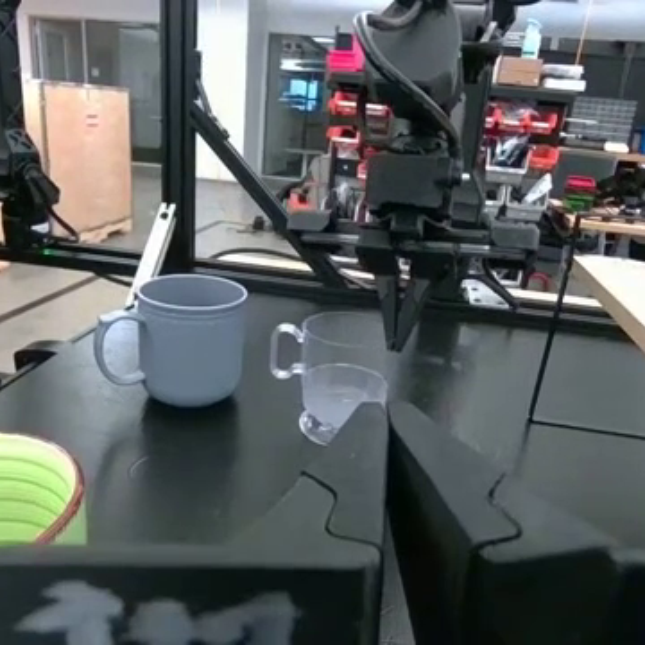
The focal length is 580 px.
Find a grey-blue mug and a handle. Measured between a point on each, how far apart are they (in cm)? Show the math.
Grey-blue mug: pixel (189, 314), depth ~ 43.2 cm
Handle: pixel (126, 378), depth ~ 46.5 cm
Difference across the image ~ 7.7 cm
Depth difference = 46.5 - 43.2 = 3.3 cm
Distance = sqrt(difference across the image**2 + depth difference**2) = sqrt(7.7**2 + 3.3**2) = 8.4 cm
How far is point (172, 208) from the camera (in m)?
0.772
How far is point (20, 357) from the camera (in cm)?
55.5
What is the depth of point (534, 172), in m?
2.188
